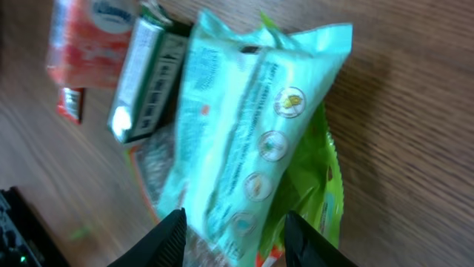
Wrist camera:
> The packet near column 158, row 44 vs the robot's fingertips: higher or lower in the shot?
higher
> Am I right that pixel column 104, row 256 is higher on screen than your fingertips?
no
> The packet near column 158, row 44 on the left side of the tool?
yes
